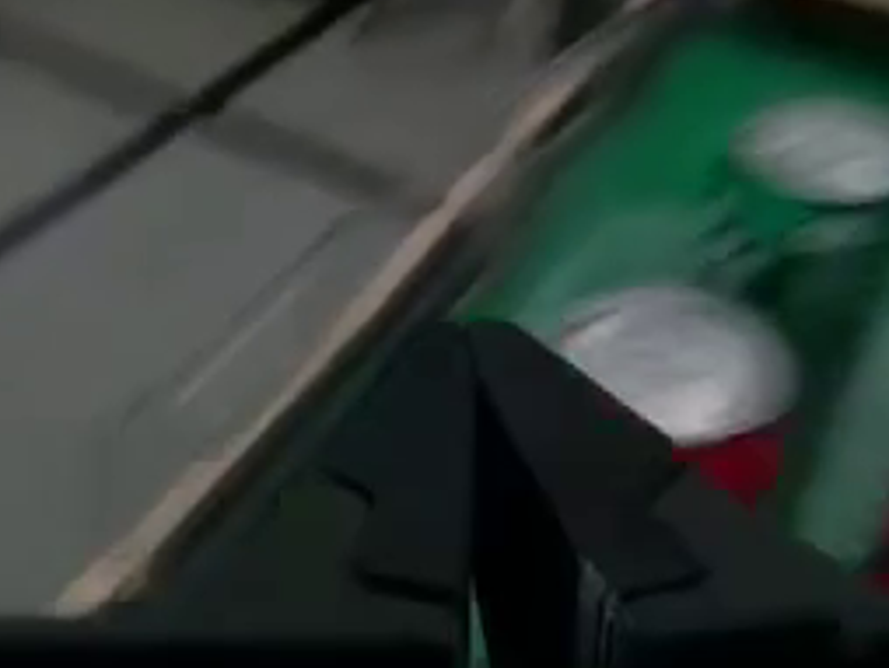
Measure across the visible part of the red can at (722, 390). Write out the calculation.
Real size ≈ 5.7 cm
Edges: (613, 292), (782, 445)
Apparent size = √((782 - 613)² + (445 - 292)²) = 228 px
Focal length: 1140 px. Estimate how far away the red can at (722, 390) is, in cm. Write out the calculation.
Depth = focal length × real size / apparent size = 1140 × 5.7 / 228 = 28.5 cm
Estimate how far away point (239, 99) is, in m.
2.24
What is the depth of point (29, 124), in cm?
215.1
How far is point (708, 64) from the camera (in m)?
0.67
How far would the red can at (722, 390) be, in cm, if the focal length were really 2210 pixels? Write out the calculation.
Depth = focal length × real size / apparent size = 2210 × 5.7 / 228 = 55.2 cm
